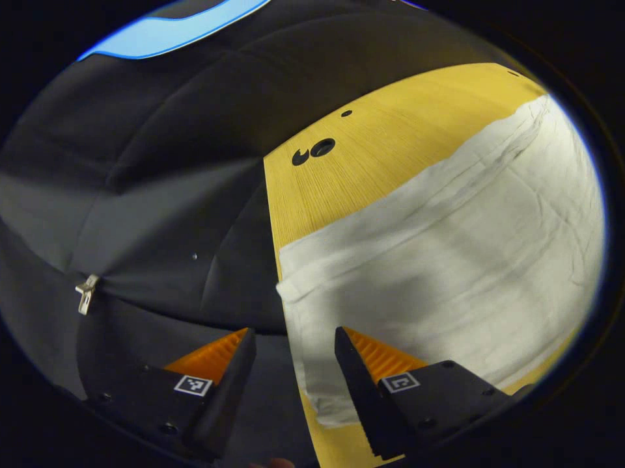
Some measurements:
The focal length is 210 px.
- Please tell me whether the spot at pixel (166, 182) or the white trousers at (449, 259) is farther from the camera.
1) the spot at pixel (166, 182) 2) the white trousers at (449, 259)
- 1
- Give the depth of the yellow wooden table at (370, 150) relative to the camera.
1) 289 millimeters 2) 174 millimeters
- 1
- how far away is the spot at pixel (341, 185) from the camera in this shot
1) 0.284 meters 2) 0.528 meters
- 1
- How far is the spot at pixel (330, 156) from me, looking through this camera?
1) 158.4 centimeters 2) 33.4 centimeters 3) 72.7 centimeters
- 2
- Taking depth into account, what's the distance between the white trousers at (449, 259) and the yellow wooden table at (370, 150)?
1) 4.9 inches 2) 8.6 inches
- 2
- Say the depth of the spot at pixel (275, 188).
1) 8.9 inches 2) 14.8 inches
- 2
